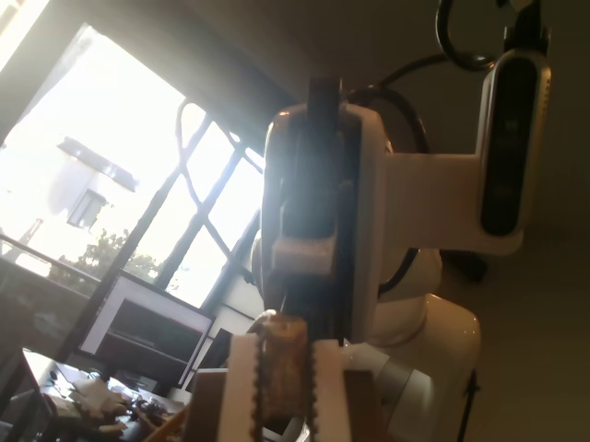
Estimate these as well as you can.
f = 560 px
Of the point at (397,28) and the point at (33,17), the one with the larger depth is the point at (33,17).
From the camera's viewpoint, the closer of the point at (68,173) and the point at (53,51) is the point at (53,51).
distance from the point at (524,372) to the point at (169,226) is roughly 7 feet
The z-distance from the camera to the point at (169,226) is 11 feet.
